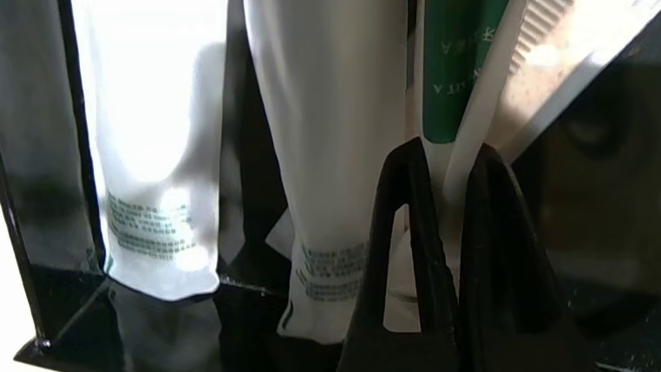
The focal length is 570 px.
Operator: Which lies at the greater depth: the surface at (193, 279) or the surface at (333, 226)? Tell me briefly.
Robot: The surface at (193, 279), by depth.
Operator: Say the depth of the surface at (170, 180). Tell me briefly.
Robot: 16.3 cm, roughly.
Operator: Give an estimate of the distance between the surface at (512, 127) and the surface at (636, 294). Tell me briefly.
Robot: Roughly 6.9 cm.
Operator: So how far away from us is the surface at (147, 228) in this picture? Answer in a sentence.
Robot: It's 16.8 cm away.
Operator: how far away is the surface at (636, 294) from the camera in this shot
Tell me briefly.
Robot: Around 16.2 cm.
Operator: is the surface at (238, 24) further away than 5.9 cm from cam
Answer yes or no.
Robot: Yes.
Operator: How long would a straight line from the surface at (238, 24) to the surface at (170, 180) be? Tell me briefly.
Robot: Close to 4.7 cm.
